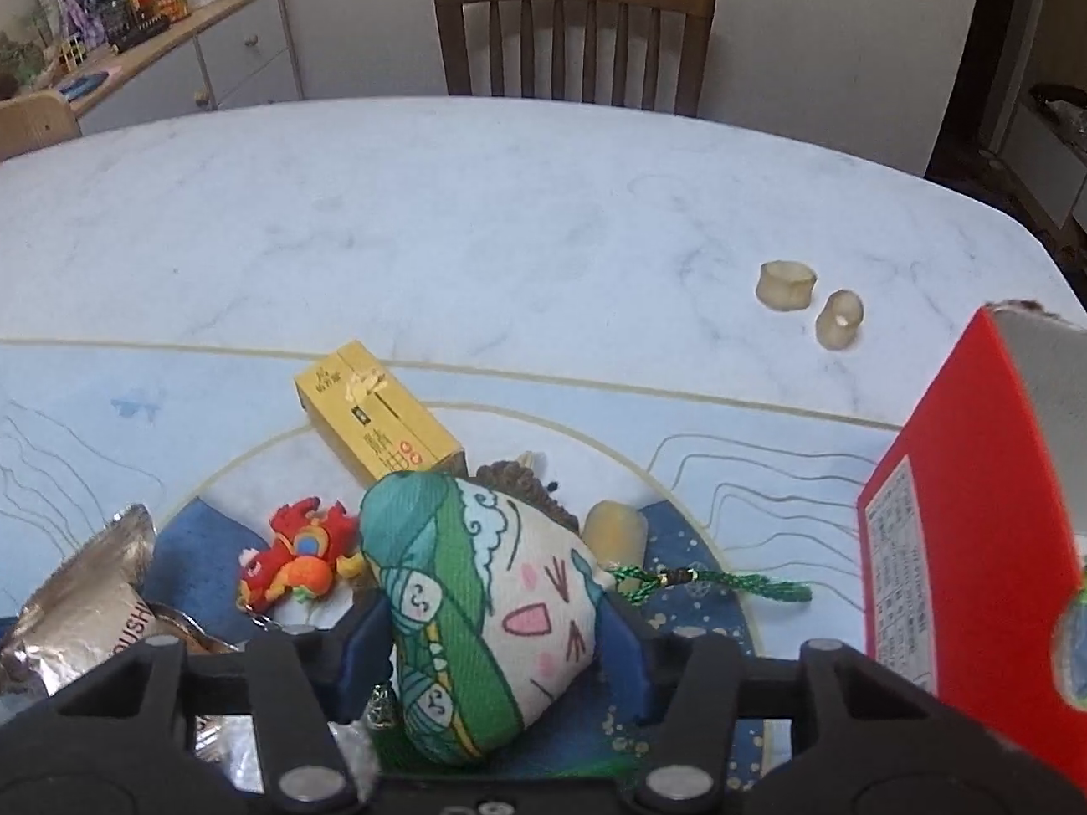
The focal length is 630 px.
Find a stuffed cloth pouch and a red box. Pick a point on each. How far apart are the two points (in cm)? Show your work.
Stuffed cloth pouch: pixel (486, 625), depth ~ 12.6 cm
Red box: pixel (971, 557), depth ~ 13.7 cm
Offset across the image ~ 13.6 cm
Depth offset = 13.7 - 12.6 = 1.1 cm
Straight-line distance = sqrt(offset across the image**2 + depth offset**2) = sqrt(13.6**2 + 1.1**2) = 13.6 cm
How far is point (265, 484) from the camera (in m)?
0.247
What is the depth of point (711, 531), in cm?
22.6
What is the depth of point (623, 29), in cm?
86.0
